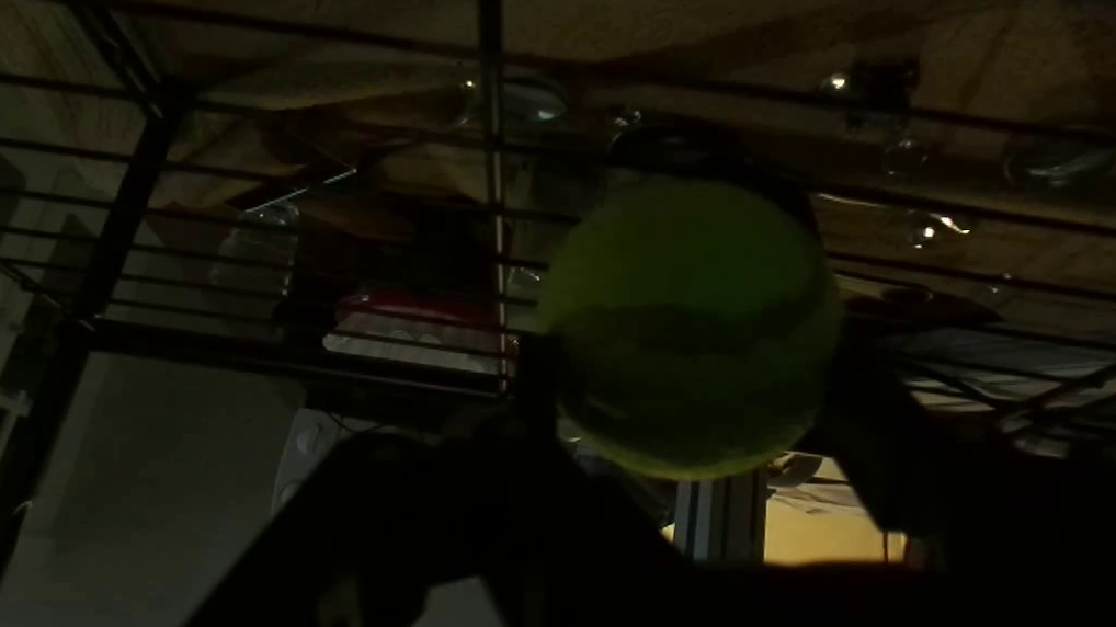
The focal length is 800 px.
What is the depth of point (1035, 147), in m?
0.347
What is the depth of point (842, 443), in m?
0.154
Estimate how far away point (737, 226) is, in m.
0.159
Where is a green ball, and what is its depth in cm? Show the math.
Position in the image: (693, 327)
Endpoints: (647, 476), (723, 183)
Apparent size = √((723 − 647)² + (476 − 183)²) = 303 px
Real size ≈ 6.2 cm
Depth = focal length × real size ÷ apparent size = 800 × 6.2 ÷ 303 = 16.4 cm
